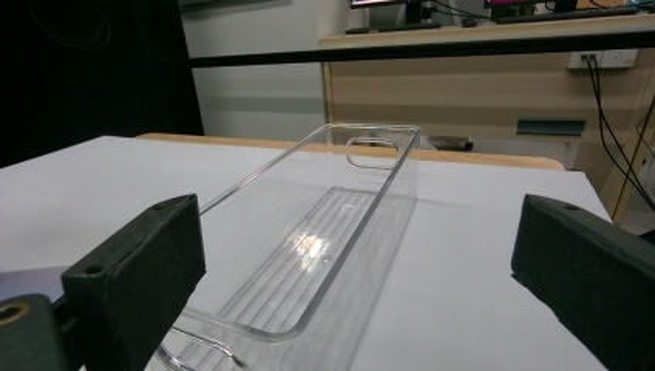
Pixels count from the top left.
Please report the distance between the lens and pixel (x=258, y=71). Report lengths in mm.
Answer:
1610
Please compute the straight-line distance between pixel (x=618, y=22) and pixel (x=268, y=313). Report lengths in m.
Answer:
1.281
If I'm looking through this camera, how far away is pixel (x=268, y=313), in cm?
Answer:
21.4
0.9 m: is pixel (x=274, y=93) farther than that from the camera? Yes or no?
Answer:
yes
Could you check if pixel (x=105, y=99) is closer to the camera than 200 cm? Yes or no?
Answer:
yes
